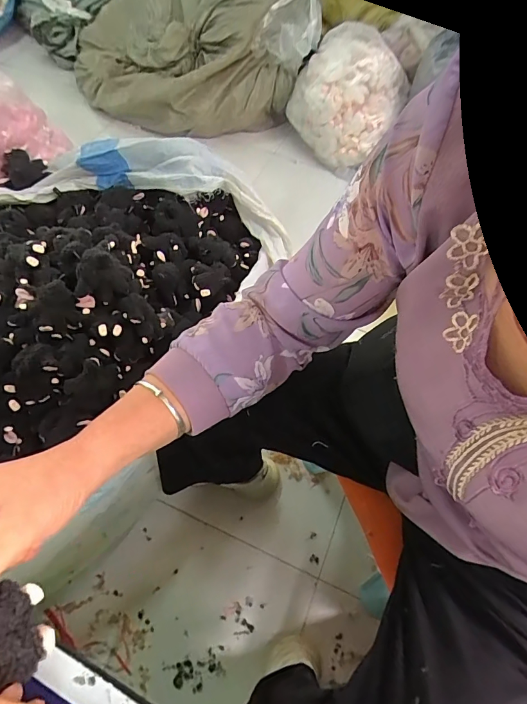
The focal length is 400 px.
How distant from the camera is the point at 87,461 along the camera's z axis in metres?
0.304

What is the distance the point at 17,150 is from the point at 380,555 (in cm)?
121.6

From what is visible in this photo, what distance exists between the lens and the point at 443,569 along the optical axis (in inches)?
17.05

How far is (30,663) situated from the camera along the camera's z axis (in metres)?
0.252

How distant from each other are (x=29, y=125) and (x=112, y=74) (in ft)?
1.448

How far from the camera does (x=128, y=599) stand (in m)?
0.750

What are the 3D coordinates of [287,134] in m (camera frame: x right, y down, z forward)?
(0.085, -0.767, 1.419)

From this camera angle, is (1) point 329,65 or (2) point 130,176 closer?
(2) point 130,176

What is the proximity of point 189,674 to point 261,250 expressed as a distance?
90.7 centimetres

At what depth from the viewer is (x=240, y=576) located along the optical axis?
0.779m

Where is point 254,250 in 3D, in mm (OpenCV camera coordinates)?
(-24, -264, 1049)

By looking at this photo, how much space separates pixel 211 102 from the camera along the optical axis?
4.355 ft

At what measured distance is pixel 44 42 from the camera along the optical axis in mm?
1416

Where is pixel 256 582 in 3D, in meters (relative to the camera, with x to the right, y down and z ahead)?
(-0.014, 0.444, 0.776)

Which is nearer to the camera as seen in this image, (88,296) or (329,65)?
(88,296)

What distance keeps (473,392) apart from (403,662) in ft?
0.889

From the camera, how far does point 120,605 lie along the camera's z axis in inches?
29.32

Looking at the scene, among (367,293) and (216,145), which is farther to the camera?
(216,145)

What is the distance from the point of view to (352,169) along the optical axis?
1319mm

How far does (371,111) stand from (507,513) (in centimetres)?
127.7

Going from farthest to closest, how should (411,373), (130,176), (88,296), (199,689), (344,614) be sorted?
1. (130,176)
2. (88,296)
3. (344,614)
4. (199,689)
5. (411,373)

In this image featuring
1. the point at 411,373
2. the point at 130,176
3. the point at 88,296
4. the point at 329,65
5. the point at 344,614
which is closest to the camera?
the point at 411,373

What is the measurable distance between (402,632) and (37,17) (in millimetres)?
1965
